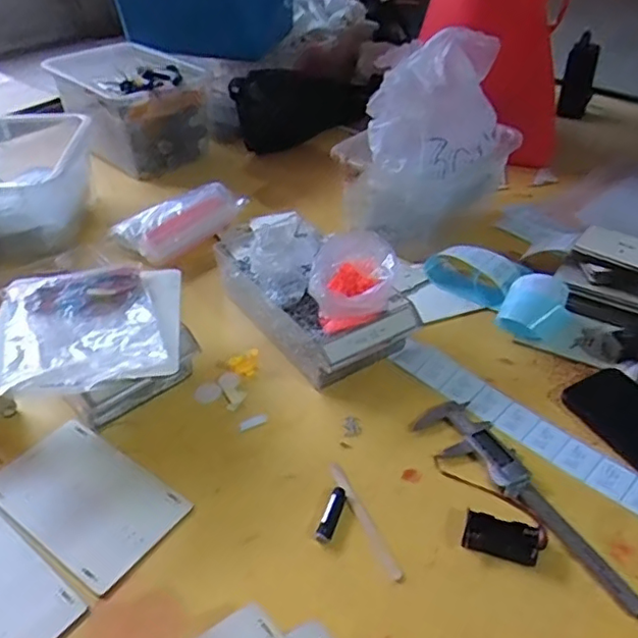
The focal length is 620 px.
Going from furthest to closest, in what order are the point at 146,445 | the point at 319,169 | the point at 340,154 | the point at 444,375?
the point at 319,169
the point at 340,154
the point at 444,375
the point at 146,445

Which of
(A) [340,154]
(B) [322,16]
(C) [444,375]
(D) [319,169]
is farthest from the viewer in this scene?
(B) [322,16]

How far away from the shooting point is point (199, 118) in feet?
3.521

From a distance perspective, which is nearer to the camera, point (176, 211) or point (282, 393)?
point (282, 393)

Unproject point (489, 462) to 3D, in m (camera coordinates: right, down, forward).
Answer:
(0.154, 0.130, 0.558)

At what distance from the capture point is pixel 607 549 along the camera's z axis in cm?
50.2

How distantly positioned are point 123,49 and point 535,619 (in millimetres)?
1127

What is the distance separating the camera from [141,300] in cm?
64.4

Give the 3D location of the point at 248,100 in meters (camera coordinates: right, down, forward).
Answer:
(-0.131, -0.403, 1.138)

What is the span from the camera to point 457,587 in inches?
18.78

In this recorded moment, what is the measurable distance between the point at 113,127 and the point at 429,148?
0.535m

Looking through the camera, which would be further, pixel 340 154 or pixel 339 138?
pixel 339 138

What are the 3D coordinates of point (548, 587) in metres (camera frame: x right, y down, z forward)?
(0.177, 0.207, 0.475)

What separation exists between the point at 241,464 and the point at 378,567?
157 millimetres

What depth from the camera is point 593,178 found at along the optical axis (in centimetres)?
98.9

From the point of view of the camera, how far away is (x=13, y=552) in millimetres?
499

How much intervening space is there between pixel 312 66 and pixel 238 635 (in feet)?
4.125

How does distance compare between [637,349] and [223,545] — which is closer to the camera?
[223,545]

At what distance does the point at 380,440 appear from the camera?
1.956 feet

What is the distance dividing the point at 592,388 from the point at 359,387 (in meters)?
0.240

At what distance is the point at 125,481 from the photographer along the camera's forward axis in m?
0.551

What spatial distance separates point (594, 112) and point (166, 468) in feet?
4.556

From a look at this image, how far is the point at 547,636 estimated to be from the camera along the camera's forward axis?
0.448 m
